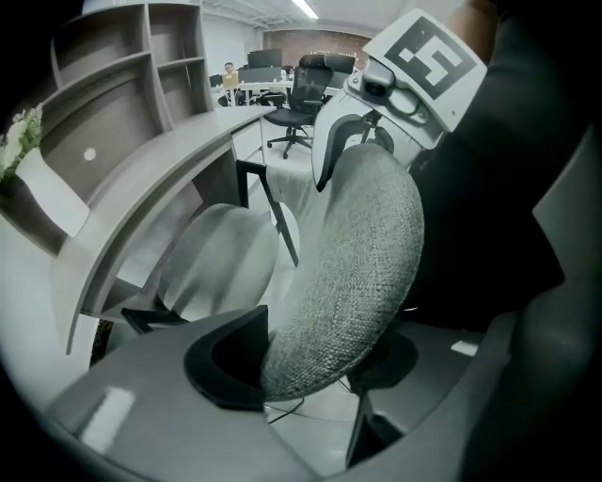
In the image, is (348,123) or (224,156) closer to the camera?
(348,123)

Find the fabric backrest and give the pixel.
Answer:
(354, 253)

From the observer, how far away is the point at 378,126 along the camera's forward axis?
0.108 m

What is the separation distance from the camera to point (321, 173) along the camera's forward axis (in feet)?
0.496

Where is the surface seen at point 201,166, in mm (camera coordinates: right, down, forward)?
(-276, -203, 318)

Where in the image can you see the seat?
(217, 260)

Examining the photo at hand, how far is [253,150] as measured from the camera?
50.4 centimetres

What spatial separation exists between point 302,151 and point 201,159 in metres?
1.451

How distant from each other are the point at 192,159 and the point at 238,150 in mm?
191

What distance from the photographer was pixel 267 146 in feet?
4.937

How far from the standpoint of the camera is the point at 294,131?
1344 mm

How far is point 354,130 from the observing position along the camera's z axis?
0.407 ft

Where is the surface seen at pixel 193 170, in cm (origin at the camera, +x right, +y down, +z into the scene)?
(-28.4, -18.0, 29.6)

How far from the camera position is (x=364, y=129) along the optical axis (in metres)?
0.120

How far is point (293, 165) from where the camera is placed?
132.7 centimetres

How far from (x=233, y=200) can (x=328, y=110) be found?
59.8cm
